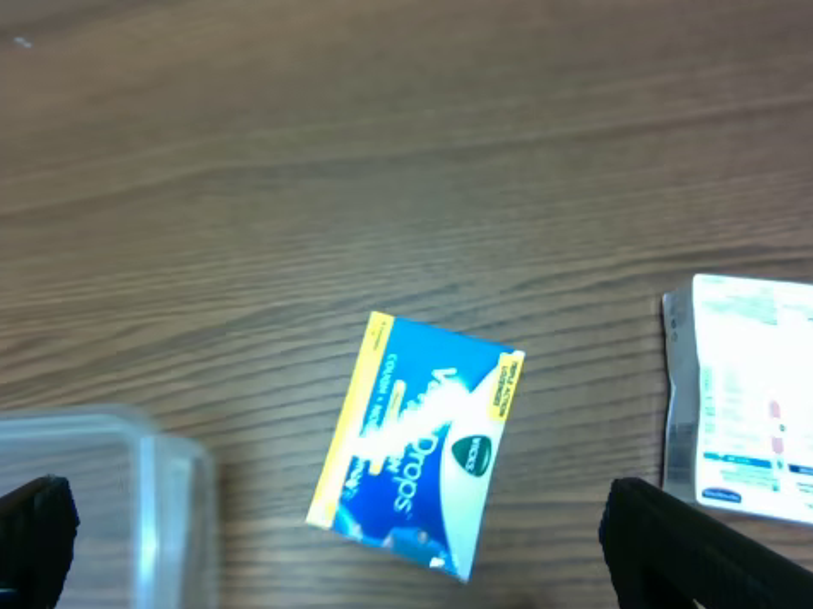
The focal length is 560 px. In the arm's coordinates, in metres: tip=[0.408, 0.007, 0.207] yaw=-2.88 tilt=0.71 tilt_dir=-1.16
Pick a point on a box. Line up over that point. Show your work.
Box: pixel (406, 476)
Spot straight below the gripper: (380, 478)
Error right in the image ≈ 0.013 m
Error up in the image ≈ 0.001 m
Image right, in the arm's axes = (cos(yaw), sin(yaw)) = (cos(-2.88), sin(-2.88)) = (-0.966, -0.259)
Image up, in the arm's axes = (-sin(yaw), cos(yaw)) = (0.259, -0.966)
Move = error right × image right + error up × image up = 0.013 × (-0.966, -0.259) + 0.001 × (0.259, -0.966) = (-0.012, -0.004) m
Target = tip + move = (0.408, 0.007) + (-0.012, -0.004) = (0.396, 0.003) m
Distance to move = √((-0.012)² + (-0.004)²) = 0.013 m
Lined up already (within 0.02 m)? 0.013 < 0.02, so yes
